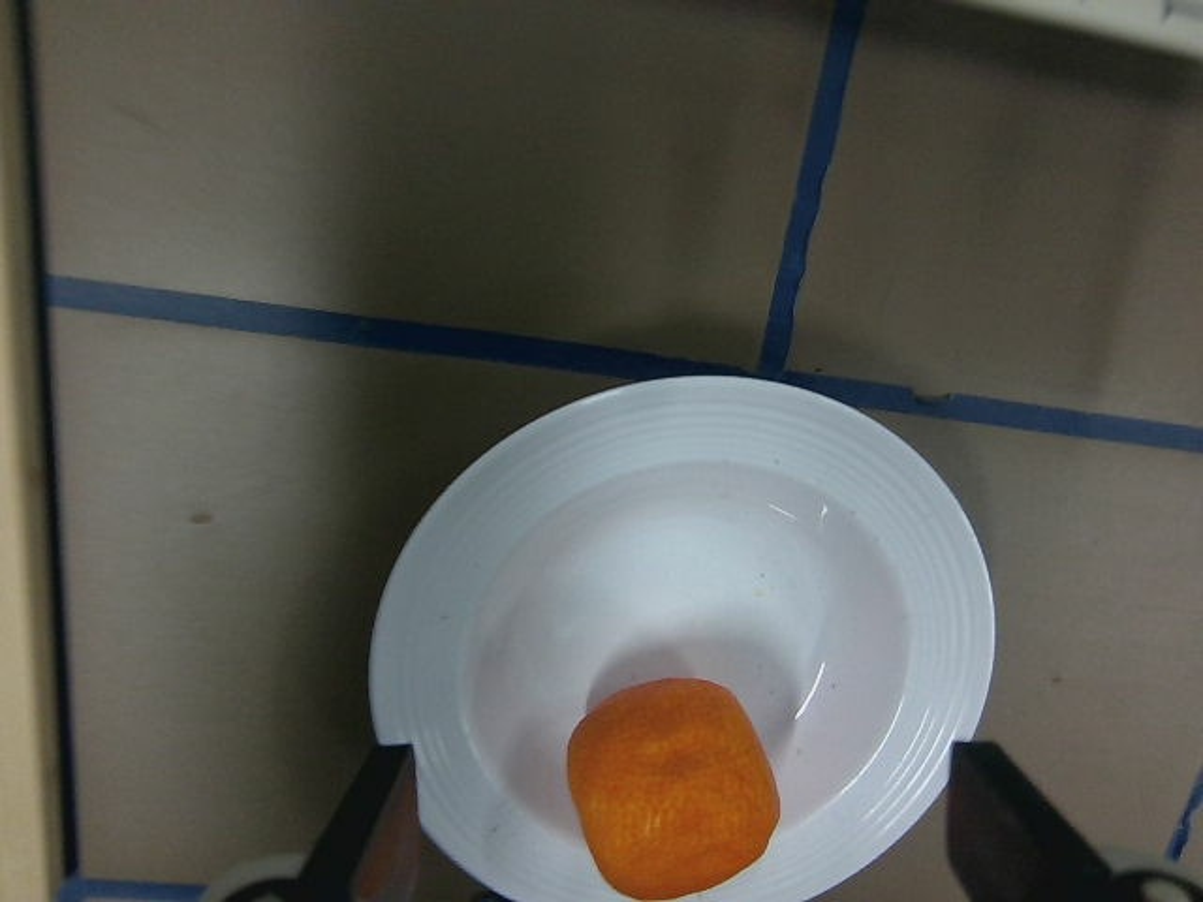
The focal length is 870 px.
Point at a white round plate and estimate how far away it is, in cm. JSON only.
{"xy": [728, 530], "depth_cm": 33.9}
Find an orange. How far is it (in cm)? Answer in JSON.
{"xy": [670, 771], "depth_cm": 29.6}
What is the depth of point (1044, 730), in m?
0.414
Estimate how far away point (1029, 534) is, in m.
0.384
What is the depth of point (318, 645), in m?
0.353
